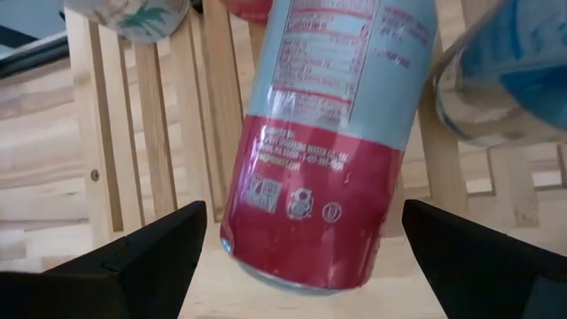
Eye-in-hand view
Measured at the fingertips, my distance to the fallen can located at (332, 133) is 38 mm.
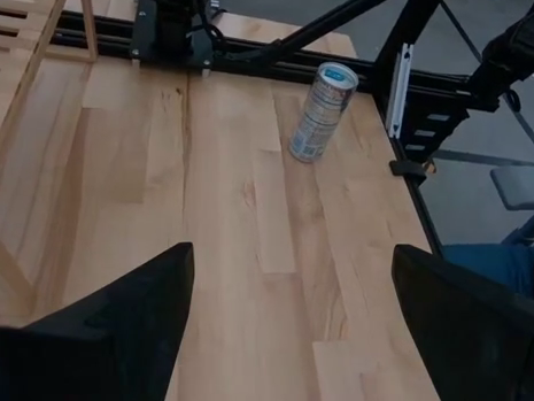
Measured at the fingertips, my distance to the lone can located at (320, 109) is 388 mm.
